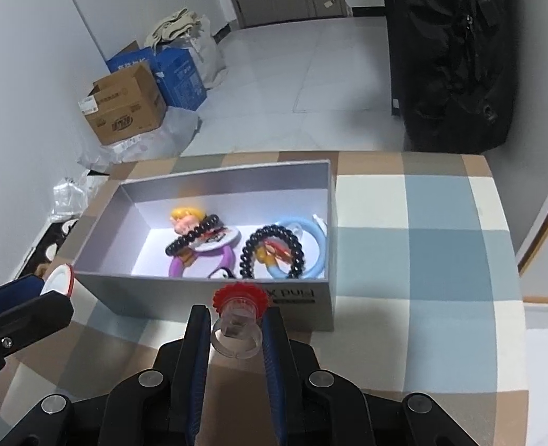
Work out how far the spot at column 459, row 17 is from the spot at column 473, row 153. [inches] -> 8.1 inches.
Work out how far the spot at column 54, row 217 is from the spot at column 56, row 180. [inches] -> 5.6 inches.
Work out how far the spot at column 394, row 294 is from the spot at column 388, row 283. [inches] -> 0.4 inches.
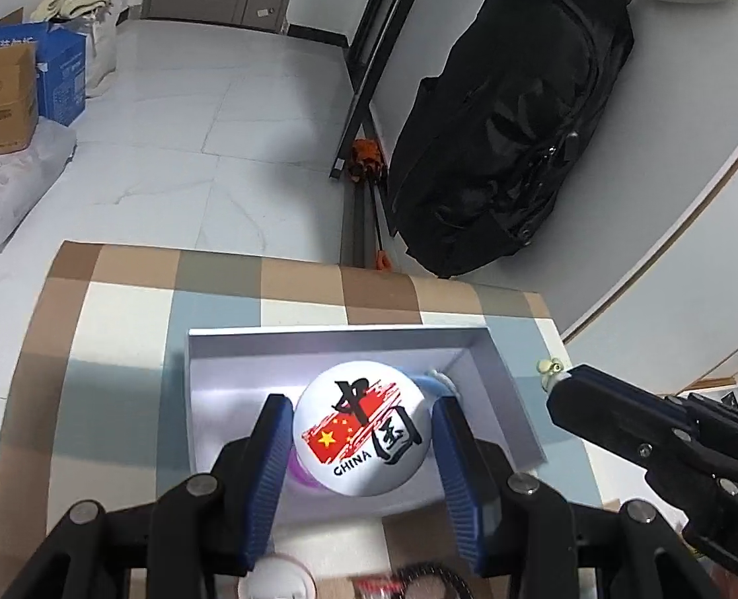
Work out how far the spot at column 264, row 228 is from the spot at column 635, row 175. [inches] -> 31.3 inches.
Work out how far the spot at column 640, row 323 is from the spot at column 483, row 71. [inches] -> 16.7 inches.
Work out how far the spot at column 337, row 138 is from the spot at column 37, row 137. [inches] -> 37.9 inches.
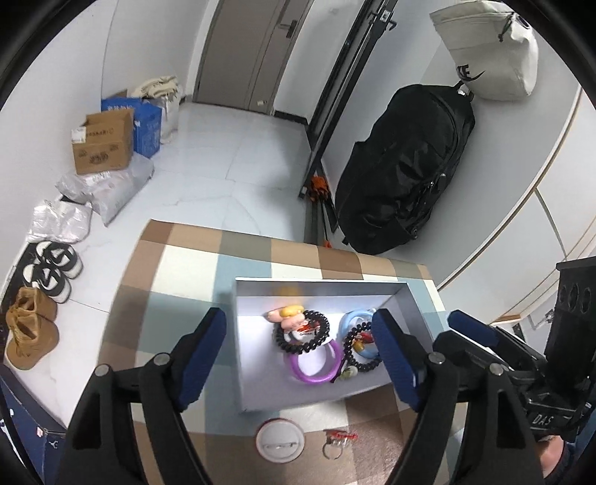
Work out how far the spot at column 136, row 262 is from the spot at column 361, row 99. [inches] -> 45.2 inches.
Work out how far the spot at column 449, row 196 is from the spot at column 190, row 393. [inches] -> 22.4 inches.
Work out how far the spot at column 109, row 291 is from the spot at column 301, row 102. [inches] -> 90.3 inches.
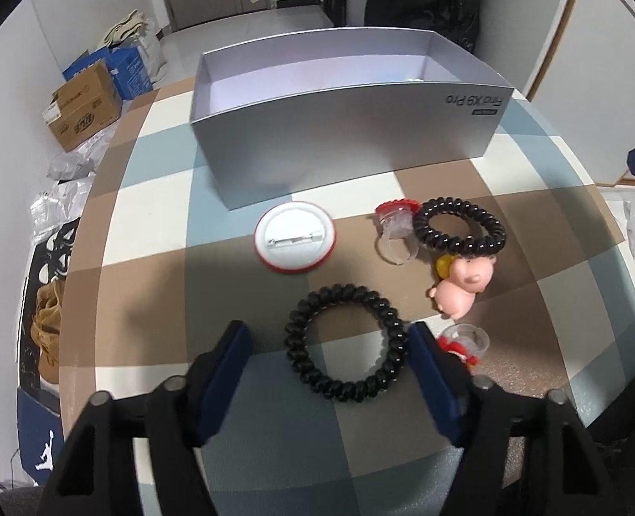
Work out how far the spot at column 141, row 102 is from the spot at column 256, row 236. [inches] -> 9.6 inches.
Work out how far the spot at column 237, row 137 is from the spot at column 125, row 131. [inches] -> 7.4 inches.
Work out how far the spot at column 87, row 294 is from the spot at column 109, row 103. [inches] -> 37.8 inches.
